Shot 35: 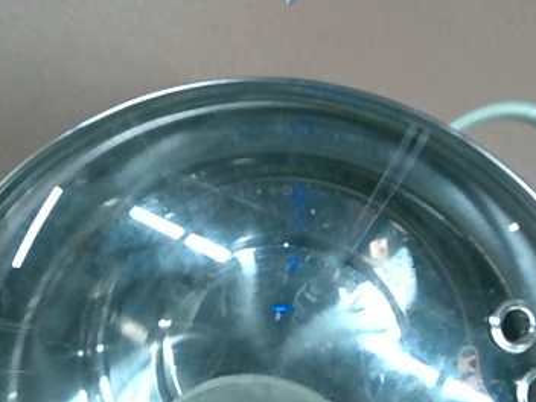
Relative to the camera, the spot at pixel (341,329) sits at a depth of 10.6 in.
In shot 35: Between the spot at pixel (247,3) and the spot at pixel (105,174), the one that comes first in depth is the spot at pixel (105,174).
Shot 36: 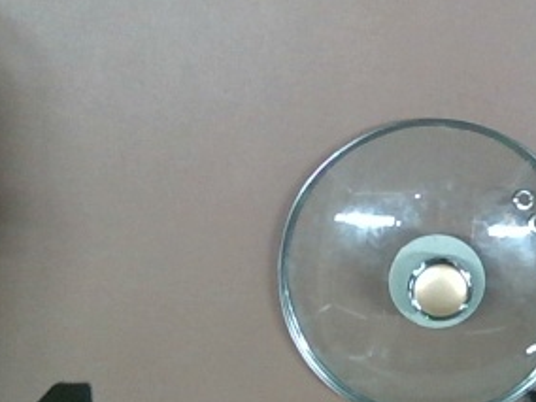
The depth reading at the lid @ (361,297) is 22.7 in.
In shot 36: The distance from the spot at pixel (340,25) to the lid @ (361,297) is 8.3 in.
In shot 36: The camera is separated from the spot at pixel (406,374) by 22.8 in.
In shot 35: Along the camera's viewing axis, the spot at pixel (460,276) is 8.7 in out.
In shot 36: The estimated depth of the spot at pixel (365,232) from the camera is 22.4 in.
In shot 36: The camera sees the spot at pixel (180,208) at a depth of 23.2 in.
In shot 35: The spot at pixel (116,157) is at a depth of 8.3 in.
